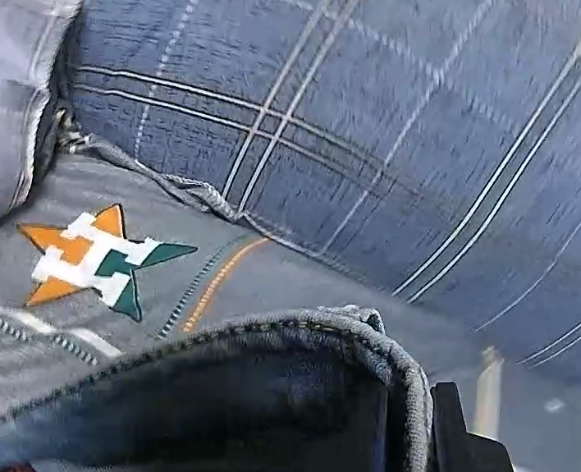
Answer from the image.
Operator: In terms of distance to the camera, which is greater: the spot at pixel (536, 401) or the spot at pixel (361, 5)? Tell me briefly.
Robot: I'd go with the spot at pixel (536, 401).
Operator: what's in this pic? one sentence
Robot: A close view of grey fabric with an orange, white and green star on it, next to blue plaid cloth and a folded denim-like edge, with a dark gripper finger at the bottom.
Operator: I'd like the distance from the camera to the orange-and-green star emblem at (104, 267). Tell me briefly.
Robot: 28.5 centimetres.
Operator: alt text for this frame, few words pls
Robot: Close-up of overlapping blue and grey fabrics
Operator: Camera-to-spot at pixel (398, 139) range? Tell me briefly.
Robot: Roughly 30.5 centimetres.
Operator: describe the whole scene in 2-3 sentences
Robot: Several pieces of cloth lie bunched together and fill the view. Blue plaid fabric with pale lines covers the top, and grey fabric with a colourful star and stitched-looking orange and green lines is at the left and middle. A thick-seamed edge opens onto a dark inside at the bottom, beside a black gripper finger.
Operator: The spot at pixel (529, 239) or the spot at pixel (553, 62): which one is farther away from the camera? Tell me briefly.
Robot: the spot at pixel (529, 239)
